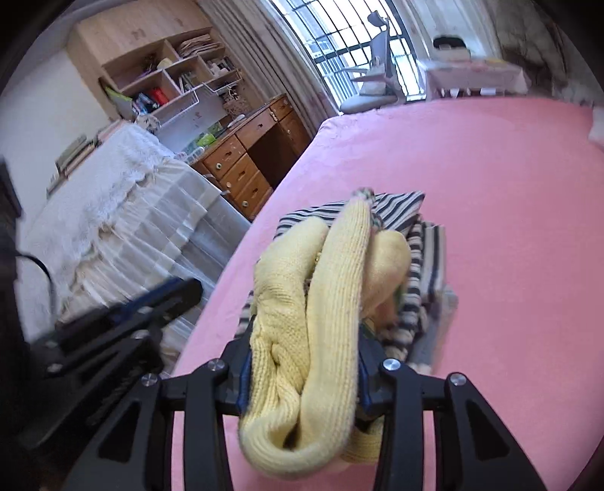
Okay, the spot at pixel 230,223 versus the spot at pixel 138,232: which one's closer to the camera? spot at pixel 138,232
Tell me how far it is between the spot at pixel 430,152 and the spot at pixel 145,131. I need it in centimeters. 138.1
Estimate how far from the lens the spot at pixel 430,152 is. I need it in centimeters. 53.6
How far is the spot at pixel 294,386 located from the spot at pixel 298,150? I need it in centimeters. 201.8
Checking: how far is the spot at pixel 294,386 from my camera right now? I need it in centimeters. 7.9
